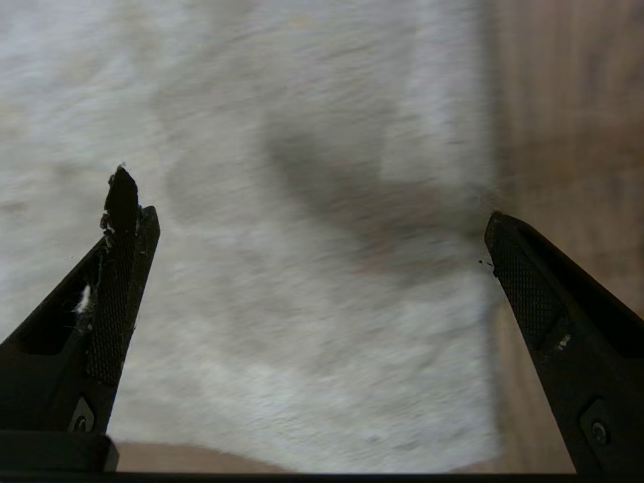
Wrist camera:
> How far away from the viewer does the spot at pixel (111, 66) sit in inches?
6.4 in.
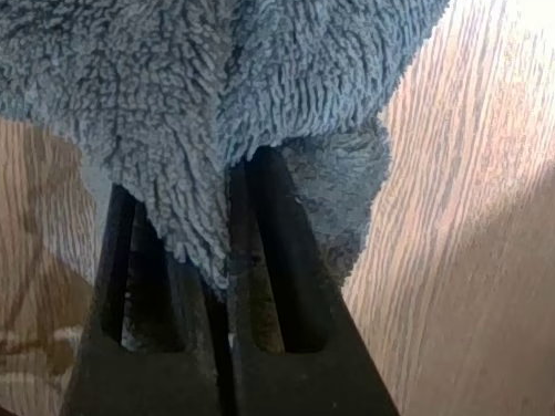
> How far away from the viewer does the spot at pixel (411, 279) sit in inches?
24.1 in.
